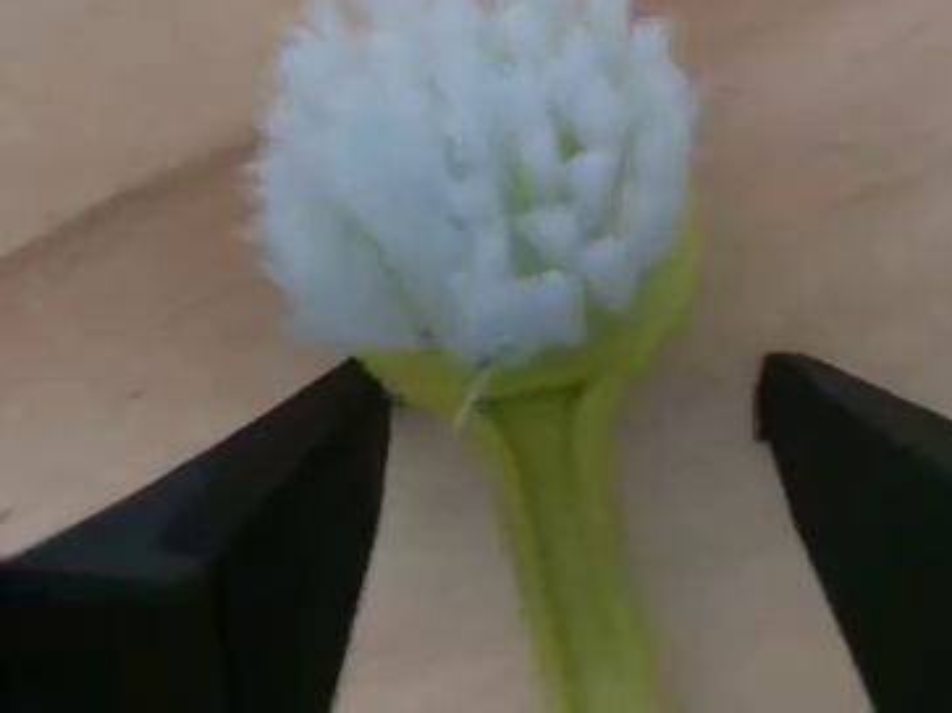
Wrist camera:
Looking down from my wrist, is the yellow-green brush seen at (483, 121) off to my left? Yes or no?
Yes
